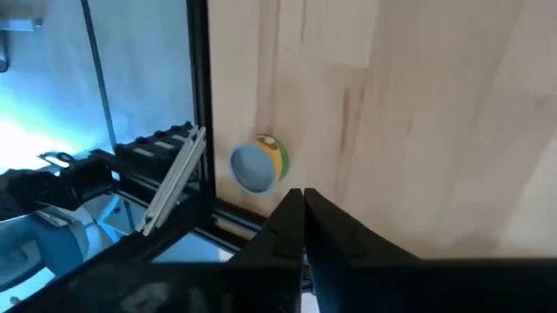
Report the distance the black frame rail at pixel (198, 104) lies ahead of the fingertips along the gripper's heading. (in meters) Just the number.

0.281

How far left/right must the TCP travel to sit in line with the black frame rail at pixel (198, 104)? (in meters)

left 0.117

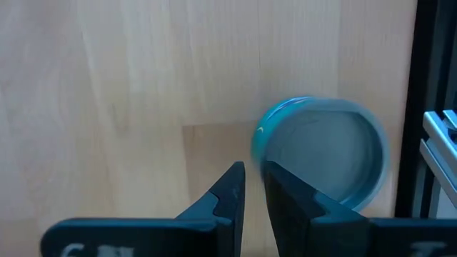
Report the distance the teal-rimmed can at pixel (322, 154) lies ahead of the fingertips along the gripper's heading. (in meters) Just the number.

0.028

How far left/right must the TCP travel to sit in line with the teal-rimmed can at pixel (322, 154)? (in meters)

right 0.045

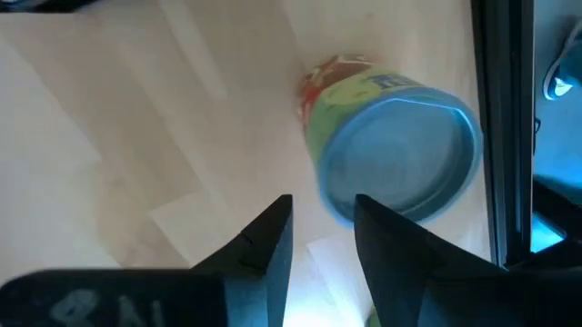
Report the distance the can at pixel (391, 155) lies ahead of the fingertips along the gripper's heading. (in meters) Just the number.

0.023

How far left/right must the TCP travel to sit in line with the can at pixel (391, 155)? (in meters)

right 0.032

